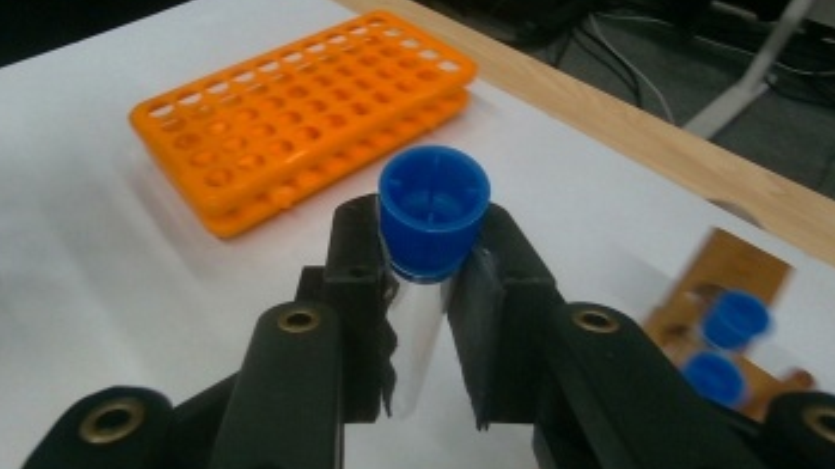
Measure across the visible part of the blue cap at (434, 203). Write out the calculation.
True size ≈ 1.9 cm
Edges: (434, 147), (434, 281)
Apparent size = 281 - 147 = 134 px
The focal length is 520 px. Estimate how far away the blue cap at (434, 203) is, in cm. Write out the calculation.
Distance = focal length × true size / apparent size = 520 × 1.9 / 134 = 7.4 cm
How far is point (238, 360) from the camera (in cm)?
29.4
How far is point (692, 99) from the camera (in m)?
1.52
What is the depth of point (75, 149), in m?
0.42
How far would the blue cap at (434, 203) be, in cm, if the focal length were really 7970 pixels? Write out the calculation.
Distance = focal length × true size / apparent size = 7970 × 1.9 / 134 = 113.0 cm
